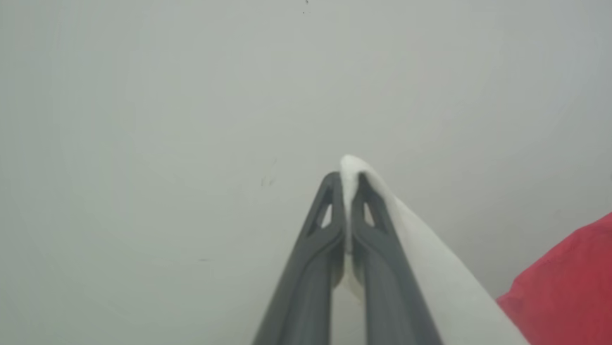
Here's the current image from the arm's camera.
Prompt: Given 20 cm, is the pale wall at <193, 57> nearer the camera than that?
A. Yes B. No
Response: B.

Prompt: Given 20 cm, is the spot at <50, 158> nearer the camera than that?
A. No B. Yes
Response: A.

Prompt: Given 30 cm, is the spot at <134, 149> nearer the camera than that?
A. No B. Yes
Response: A.

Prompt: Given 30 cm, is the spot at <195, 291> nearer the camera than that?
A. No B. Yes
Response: A.

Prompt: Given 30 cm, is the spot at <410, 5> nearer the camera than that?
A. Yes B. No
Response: B.

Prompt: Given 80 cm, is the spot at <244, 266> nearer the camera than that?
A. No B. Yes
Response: B.

